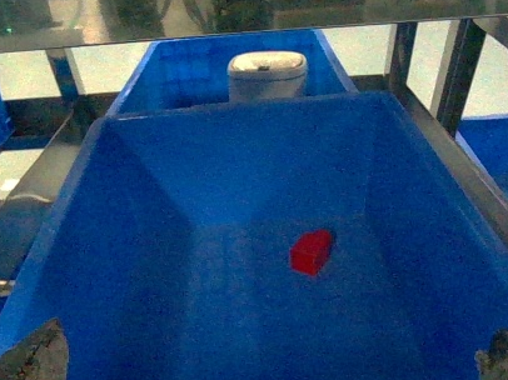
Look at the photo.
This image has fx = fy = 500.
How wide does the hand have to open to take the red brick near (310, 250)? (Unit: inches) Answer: I'd put it at 2 inches.
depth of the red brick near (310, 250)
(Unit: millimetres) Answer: Its depth is about 585 millimetres.
